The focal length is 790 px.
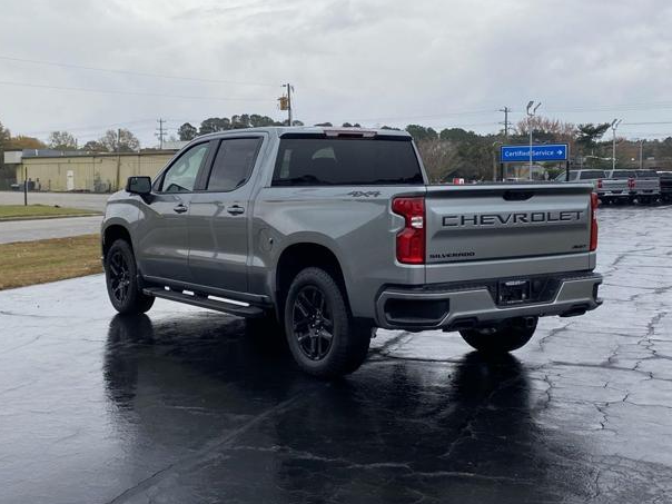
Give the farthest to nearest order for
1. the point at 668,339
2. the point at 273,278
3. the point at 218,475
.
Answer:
the point at 668,339, the point at 273,278, the point at 218,475

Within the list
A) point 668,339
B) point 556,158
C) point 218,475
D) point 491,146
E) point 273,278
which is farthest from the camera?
point 491,146

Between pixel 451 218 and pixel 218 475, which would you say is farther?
pixel 451 218

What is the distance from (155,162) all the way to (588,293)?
75382 mm

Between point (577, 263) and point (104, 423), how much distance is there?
378 centimetres

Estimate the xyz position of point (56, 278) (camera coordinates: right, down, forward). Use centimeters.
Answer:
(-459, 44, 1297)

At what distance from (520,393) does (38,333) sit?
5225mm

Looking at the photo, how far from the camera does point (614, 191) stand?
132ft

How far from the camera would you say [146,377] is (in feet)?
21.8

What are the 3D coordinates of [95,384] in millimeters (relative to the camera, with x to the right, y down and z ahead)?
(-1957, 1076, 6435)

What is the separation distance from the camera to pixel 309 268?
6.31 metres

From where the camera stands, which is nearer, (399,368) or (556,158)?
(399,368)

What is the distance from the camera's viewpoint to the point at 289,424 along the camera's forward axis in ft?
17.5

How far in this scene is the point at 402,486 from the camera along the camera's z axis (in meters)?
4.23

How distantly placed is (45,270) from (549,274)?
10500mm

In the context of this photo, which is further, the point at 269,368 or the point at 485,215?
the point at 269,368

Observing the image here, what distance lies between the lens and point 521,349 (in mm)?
7511

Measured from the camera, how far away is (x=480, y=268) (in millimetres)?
5668

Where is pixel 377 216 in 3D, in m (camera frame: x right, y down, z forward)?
(0.30, -0.25, 5.61)

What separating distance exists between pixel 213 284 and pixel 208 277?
95 mm

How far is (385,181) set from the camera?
755cm

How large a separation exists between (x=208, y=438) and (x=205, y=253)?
288 centimetres

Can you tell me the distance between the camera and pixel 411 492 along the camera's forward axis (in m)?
4.16
